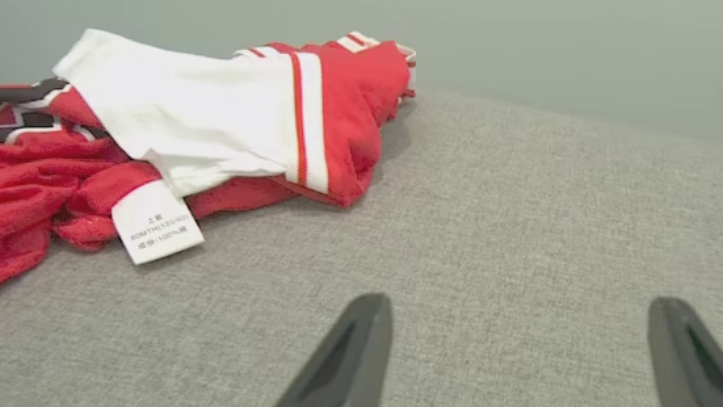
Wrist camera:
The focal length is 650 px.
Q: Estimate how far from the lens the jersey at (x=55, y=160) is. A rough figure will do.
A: Approx. 11 inches
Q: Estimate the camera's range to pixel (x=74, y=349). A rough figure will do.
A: Approx. 9 inches
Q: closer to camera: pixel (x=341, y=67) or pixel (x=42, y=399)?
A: Pixel (x=42, y=399)
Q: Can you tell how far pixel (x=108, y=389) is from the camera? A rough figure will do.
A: Approx. 8 inches
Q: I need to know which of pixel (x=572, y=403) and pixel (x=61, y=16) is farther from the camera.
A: Pixel (x=61, y=16)
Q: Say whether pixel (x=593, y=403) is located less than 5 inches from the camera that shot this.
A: No
